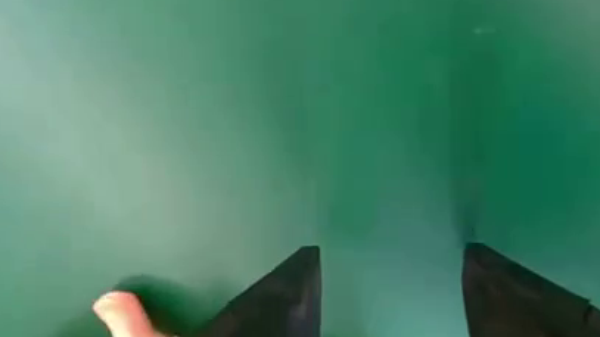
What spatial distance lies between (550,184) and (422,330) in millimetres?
49

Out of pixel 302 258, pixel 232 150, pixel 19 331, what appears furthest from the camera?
pixel 19 331

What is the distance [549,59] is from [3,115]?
0.137 m

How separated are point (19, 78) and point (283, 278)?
0.304 feet

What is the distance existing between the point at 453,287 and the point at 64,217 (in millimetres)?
110

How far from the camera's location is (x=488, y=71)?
90 millimetres

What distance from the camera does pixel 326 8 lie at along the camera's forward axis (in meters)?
0.097

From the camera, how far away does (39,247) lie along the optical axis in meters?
0.155

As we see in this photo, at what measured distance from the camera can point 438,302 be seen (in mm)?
112

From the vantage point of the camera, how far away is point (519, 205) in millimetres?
97

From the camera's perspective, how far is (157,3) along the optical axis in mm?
110

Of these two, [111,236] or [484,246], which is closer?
[484,246]

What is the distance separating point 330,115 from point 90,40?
6.1cm

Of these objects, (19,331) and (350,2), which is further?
(19,331)

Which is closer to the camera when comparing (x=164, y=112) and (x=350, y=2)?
(x=350, y=2)

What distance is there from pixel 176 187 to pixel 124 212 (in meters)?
0.020

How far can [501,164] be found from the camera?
0.095 metres

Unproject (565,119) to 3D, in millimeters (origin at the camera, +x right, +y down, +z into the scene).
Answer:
(51, -10, 88)

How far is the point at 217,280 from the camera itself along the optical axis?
0.134m

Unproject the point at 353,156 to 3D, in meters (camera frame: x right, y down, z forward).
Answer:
(0.012, -0.003, 0.107)

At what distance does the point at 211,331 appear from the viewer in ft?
0.218

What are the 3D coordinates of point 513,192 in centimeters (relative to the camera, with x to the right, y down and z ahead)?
(4.5, 0.5, 9.6)

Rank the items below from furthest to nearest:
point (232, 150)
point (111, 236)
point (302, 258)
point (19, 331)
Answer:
point (19, 331) → point (111, 236) → point (232, 150) → point (302, 258)
